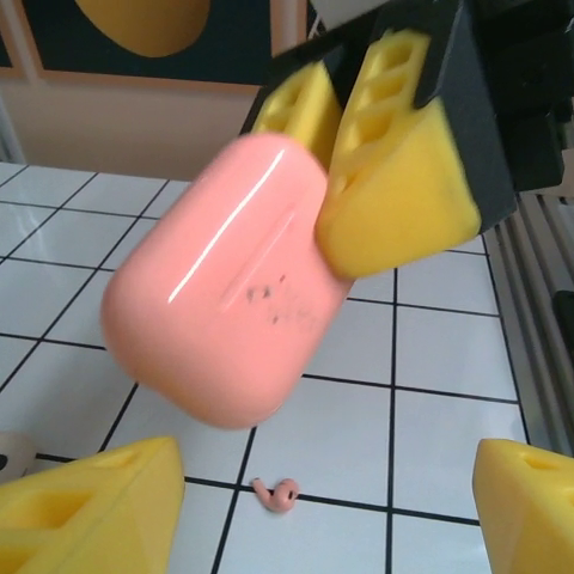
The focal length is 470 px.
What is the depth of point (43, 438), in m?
0.331
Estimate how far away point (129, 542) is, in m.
0.071
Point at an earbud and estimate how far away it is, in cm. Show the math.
Location: (281, 501)
Endpoints: (257, 495), (297, 495)
Size in pixels = 297 − 257 = 40 px
Physical size ≈ 2.6 cm
Depth = focal length × physical size / size in pixels = 470 × 2.6 / 40 = 30.6 cm
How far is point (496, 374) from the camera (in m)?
0.392
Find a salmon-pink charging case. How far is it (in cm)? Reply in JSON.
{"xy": [220, 307], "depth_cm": 8.1}
